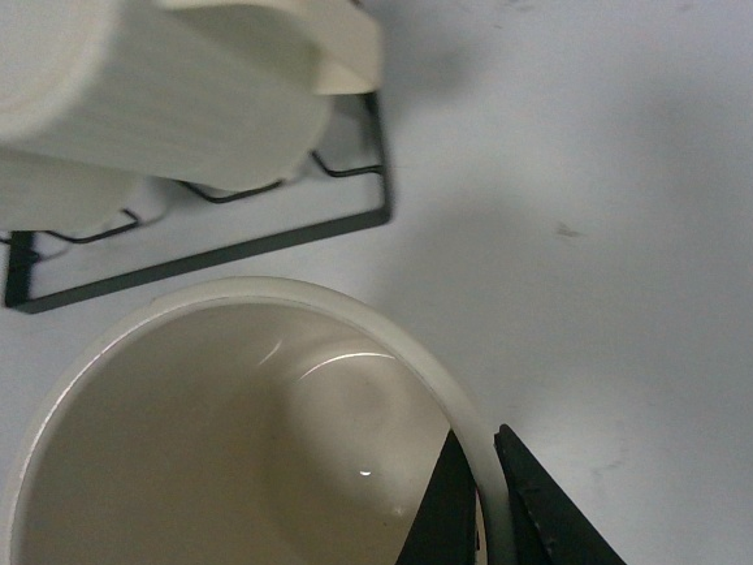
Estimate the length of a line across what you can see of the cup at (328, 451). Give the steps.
Actual size ≈ 8.2 cm
Edge pixels: (25, 451), (493, 451)
Apparent size = 493 - 25 = 468 px
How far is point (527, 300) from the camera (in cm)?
21.7
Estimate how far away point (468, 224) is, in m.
0.232
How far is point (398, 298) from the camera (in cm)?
23.2
